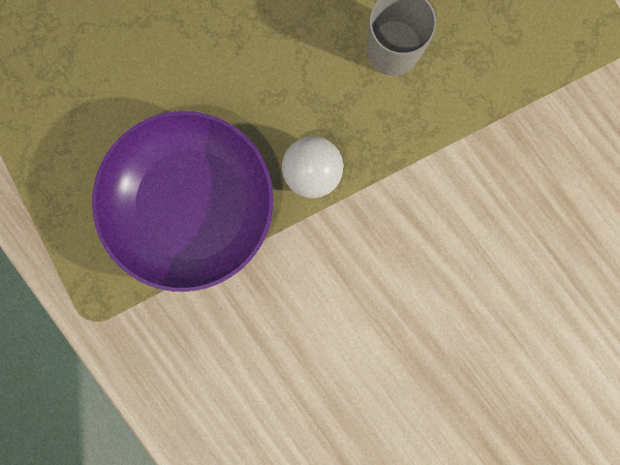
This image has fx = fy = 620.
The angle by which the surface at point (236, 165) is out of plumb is 56°.
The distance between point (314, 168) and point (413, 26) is 125 millimetres.
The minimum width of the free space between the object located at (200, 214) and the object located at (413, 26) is 97 millimetres.
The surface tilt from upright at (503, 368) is 90°.
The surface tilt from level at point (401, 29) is 1°.
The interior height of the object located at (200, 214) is 25 millimetres.
